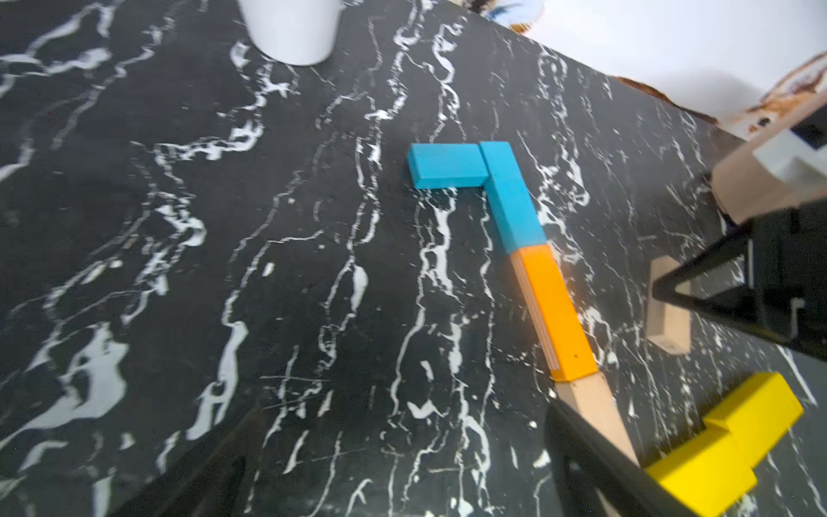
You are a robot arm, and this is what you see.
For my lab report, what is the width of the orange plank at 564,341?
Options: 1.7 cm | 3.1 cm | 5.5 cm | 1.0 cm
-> 3.1 cm
